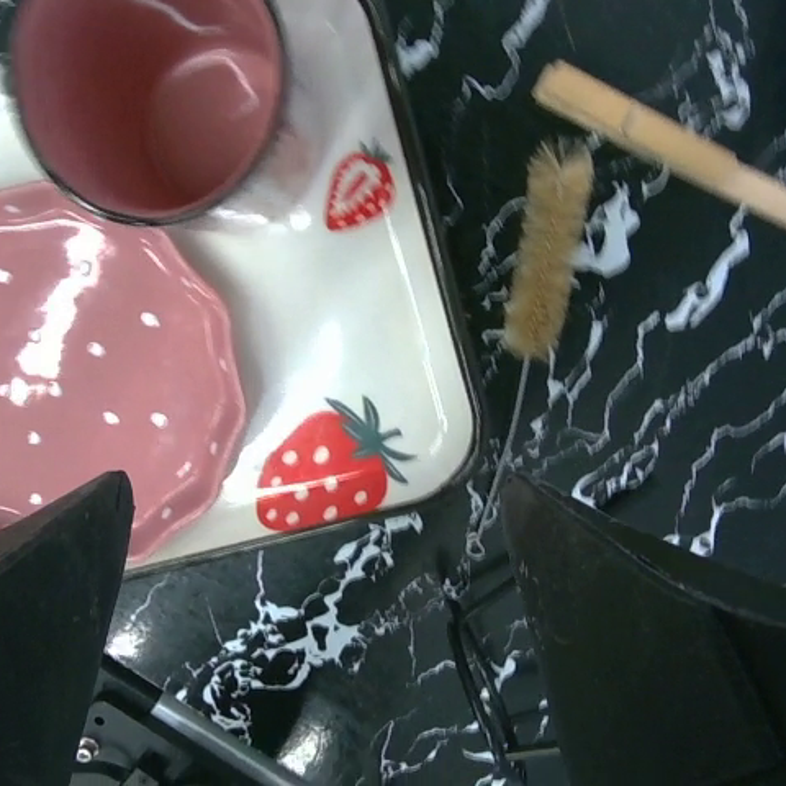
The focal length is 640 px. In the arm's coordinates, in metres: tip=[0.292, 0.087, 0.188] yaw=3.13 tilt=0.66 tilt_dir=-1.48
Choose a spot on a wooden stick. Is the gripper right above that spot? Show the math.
Wooden stick: at (685, 156)
Going straight down, the gripper lands at: (347, 363)
Offset right in the picture: about 0.150 m
Offset up in the picture: about 0.095 m
Picture right, in the arm's axes = (cos(yaw), sin(yaw)) = (cos(3.13), sin(3.13)) = (-1.000, 0.012)
Picture up, in the arm's axes = (-sin(yaw), cos(yaw)) = (-0.012, -1.000)
Move = offset right * picture right + offset up * picture up = 0.150 * (-1.000, 0.012) + 0.095 * (-0.012, -1.000) = (-0.151, -0.093) m
New position = tip + move = (0.292, 0.087) + (-0.151, -0.093) = (0.141, -0.006) m
Distance to move = sqrt((-0.151)^2 + (-0.093)^2) = 0.177 m
Lined up (within 0.02 m)? 0.177 >= 0.02, so no
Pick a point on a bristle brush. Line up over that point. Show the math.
Bristle brush: at (546, 246)
Going straight down, the gripper lands at: (347, 363)
Offset right in the picture: about 0.094 m
Offset up in the picture: about 0.056 m
Picture right, in the arm's axes = (cos(yaw), sin(yaw)) = (cos(3.13), sin(3.13)) = (-1.000, 0.012)
Picture up, in the arm's axes = (-sin(yaw), cos(yaw)) = (-0.012, -1.000)
Move = offset right * picture right + offset up * picture up = 0.094 * (-1.000, 0.012) + 0.056 * (-0.012, -1.000) = (-0.095, -0.055) m
New position = tip + move = (0.292, 0.087) + (-0.095, -0.055) = (0.197, 0.032) m
Distance to move = sqrt((-0.095)^2 + (-0.055)^2) = 0.110 m
Lined up to begin with (within 0.02 m)? 0.110 >= 0.02, so no
